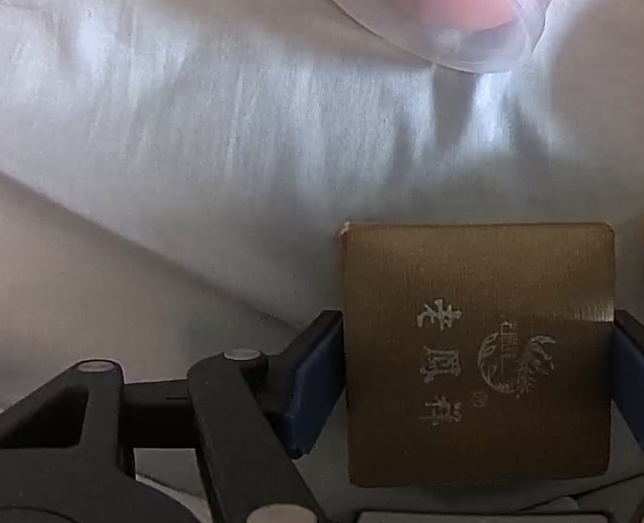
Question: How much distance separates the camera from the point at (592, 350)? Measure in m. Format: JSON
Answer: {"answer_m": 0.127}

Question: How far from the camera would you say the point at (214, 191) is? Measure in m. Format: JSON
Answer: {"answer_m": 0.176}

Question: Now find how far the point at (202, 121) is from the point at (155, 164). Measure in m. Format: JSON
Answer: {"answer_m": 0.017}

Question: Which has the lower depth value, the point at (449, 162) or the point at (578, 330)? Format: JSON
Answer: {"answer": "point at (578, 330)"}

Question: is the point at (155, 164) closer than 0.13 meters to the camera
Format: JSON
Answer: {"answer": false}

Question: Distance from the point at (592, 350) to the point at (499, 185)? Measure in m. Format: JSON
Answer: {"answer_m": 0.063}

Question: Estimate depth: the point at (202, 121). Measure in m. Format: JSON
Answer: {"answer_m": 0.178}

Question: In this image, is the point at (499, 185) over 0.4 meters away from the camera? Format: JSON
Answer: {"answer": false}

